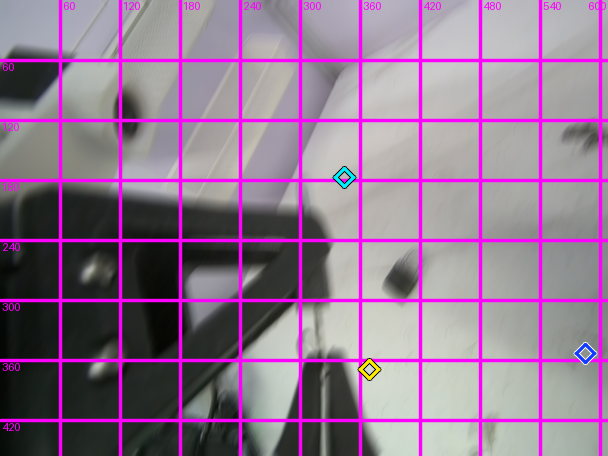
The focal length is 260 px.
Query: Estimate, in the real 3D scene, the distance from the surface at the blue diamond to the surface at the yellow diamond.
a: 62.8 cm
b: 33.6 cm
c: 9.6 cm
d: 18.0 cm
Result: d
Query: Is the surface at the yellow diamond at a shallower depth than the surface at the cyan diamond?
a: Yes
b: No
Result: a
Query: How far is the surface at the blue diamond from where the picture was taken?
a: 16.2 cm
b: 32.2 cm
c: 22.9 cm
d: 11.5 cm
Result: a
